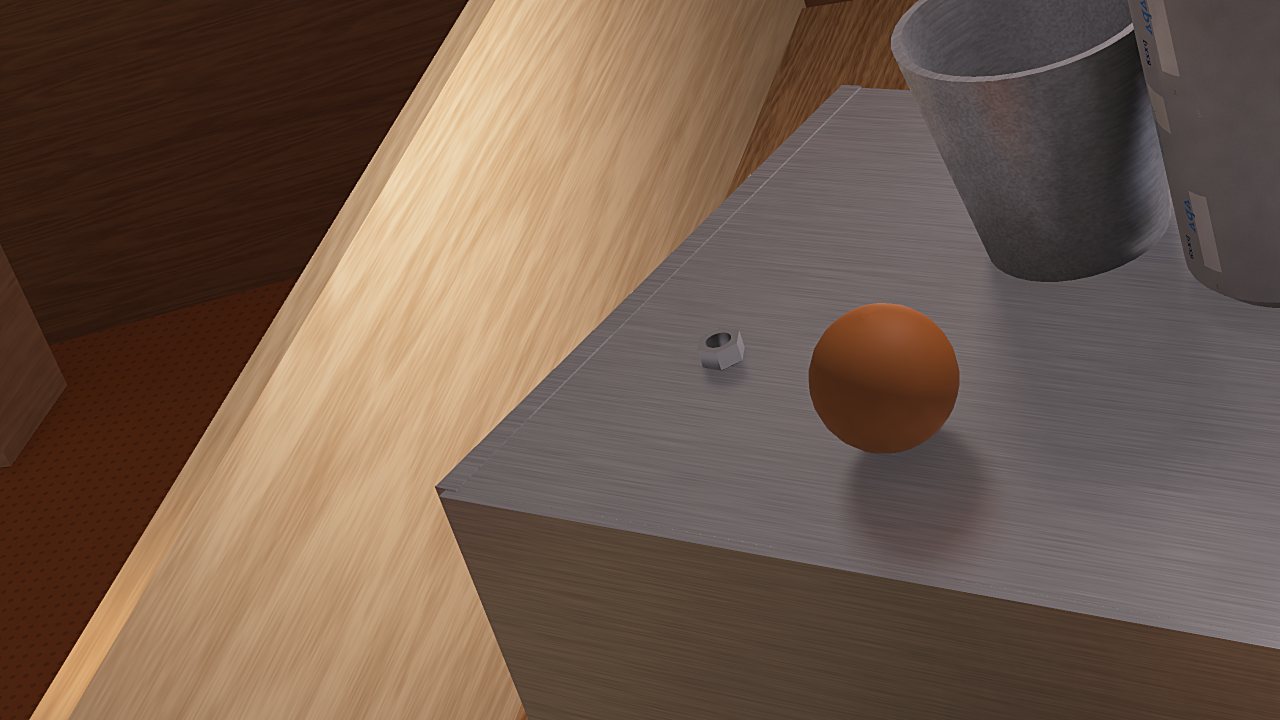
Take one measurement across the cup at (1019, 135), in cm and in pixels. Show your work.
True span ≈ 6.4 cm
Edge pixels: (940, 153), (1150, 106)
Apparent span = sqrt((1150 - 940)^2 + (153 - 106)^2) = 215 px
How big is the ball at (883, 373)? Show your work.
True span ≈ 4.2 cm
Edge pixels: (883, 303), (883, 452)
Apparent span = 452 - 303 = 149 px
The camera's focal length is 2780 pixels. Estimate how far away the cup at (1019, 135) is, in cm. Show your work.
Distance from the camera = focal length * true span / apparent span = 2780 * 6.4 / 215 = 82.8 cm
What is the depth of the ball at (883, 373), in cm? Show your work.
Distance from the camera = focal length * true span / apparent span = 2780 * 4.2 / 149 = 78.4 cm
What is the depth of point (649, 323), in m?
0.900
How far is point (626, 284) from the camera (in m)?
1.869
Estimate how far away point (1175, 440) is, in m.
0.763
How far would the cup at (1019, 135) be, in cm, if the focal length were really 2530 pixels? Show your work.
Distance from the camera = focal length * true span / apparent span = 2530 * 6.4 / 215 = 75.3 cm
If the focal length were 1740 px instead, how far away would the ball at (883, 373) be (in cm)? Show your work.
Distance from the camera = focal length * true span / apparent span = 1740 * 4.2 / 149 = 49.0 cm
